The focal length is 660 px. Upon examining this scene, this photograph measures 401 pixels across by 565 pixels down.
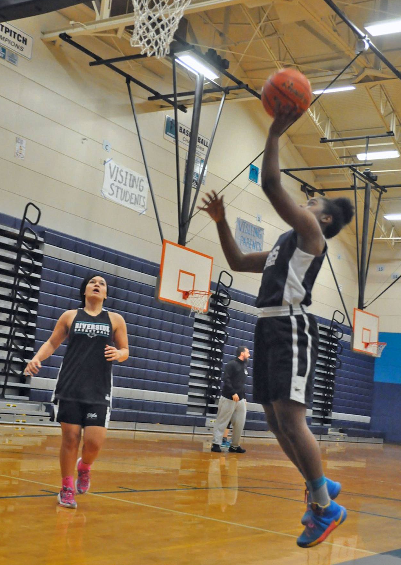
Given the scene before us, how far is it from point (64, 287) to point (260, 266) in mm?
7576

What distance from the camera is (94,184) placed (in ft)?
38.5

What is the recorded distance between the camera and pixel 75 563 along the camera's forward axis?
310 centimetres

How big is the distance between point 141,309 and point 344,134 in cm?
863

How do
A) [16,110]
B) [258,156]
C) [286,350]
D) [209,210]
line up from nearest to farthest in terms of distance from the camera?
[286,350], [209,210], [16,110], [258,156]

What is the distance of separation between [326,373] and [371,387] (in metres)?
3.52

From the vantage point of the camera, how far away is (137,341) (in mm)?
12376

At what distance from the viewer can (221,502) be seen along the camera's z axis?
5.39m

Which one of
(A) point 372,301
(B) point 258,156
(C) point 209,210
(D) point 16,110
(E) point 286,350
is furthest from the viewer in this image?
(A) point 372,301

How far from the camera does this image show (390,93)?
15.9 m

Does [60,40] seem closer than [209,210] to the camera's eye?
No

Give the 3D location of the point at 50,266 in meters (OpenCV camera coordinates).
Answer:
(-2.40, -0.26, 10.60)

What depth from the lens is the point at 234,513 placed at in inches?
194

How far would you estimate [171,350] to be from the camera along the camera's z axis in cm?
1315

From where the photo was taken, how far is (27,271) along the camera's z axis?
407 inches

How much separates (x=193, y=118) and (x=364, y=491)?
7154 millimetres

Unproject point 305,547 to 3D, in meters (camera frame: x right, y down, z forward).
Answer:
(0.48, 1.21, 3.03)

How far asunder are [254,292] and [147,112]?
5.38 metres

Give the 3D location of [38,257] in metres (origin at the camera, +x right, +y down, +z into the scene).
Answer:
(-2.59, -0.39, 10.54)

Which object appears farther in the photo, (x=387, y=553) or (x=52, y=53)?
(x=52, y=53)

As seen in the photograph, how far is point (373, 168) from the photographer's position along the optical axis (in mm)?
18686

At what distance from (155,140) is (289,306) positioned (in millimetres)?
10573

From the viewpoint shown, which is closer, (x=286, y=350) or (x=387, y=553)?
(x=286, y=350)
